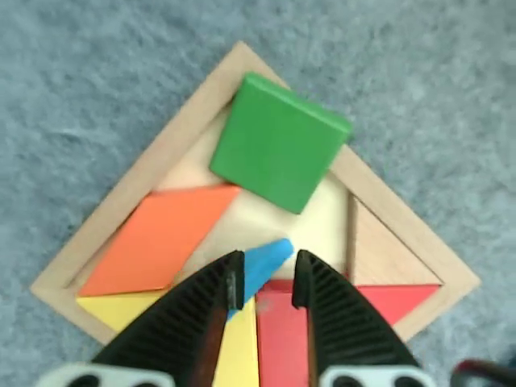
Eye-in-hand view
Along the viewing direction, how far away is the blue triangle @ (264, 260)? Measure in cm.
Roughly 12.7 cm from the viewpoint.
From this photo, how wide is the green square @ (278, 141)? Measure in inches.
roughly 1.4 in
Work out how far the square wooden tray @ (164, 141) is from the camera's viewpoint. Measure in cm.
It's about 12.2 cm away.
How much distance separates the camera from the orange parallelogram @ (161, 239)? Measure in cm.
Roughly 13.1 cm.
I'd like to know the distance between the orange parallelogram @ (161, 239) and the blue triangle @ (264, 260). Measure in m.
Close to 0.038 m.
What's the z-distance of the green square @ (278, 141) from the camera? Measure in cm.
I'd say 11.4 cm.
